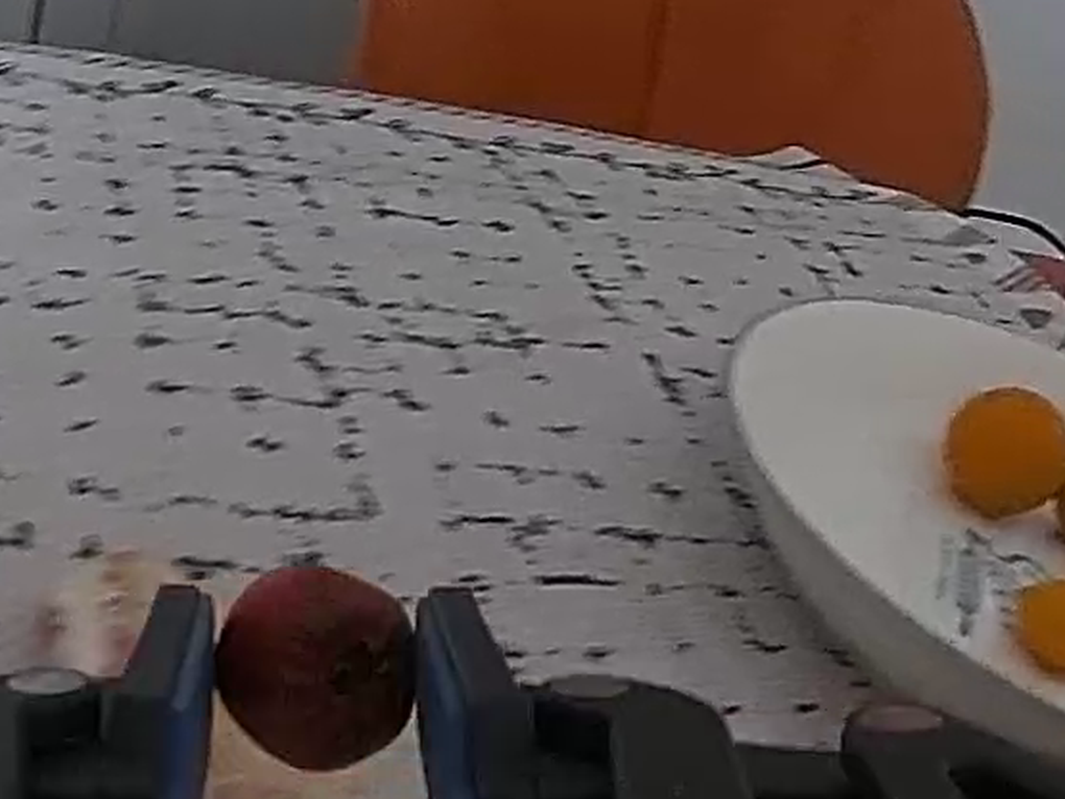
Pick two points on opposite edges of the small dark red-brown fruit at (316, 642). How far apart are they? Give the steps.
Real span: about 2.0 cm
Opposite edges: (316, 567), (316, 771)
Apparent span = 771 - 567 = 204 px
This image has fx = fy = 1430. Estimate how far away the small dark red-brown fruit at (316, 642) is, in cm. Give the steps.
Distance from the camera = focal length * real span / apparent span = 1430 * 2.0 / 204 = 14.0 cm
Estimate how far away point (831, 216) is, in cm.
58.8
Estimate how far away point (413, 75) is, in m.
0.747
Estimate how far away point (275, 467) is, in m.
0.327
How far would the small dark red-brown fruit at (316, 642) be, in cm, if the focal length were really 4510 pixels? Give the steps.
Distance from the camera = focal length * real span / apparent span = 4510 * 2.0 / 204 = 44.2 cm
